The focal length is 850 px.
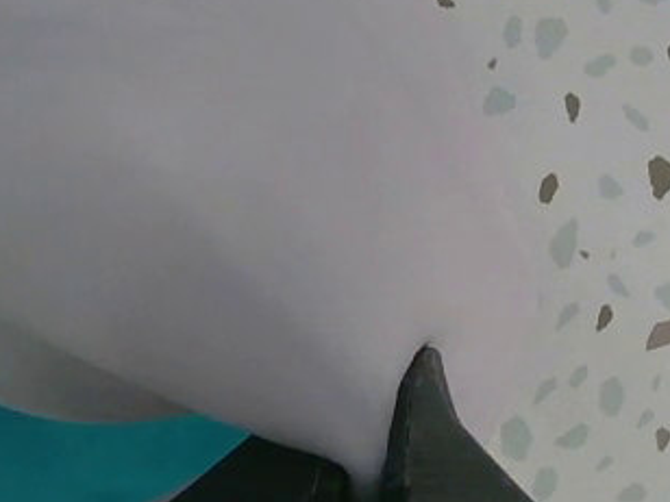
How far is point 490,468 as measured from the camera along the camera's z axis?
0.09 m

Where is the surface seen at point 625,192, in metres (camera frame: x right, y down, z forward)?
(0.133, -0.027, 0.374)

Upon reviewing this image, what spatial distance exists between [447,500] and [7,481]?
24.6 cm

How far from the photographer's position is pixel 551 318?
371 mm

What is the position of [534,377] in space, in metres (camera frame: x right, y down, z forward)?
(0.089, 0.056, 0.371)

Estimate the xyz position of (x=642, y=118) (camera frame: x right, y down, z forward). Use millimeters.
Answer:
(141, -61, 374)

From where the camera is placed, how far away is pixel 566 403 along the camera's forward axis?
14.78 inches

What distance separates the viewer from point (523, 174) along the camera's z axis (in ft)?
1.19

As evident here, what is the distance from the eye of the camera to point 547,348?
1.217ft

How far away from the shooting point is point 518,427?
1.217 feet

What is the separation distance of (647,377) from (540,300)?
0.07 metres

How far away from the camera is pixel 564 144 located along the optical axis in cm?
36.6

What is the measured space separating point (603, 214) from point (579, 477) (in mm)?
120

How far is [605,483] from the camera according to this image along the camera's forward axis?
1.257ft

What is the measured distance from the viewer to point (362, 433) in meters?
0.10
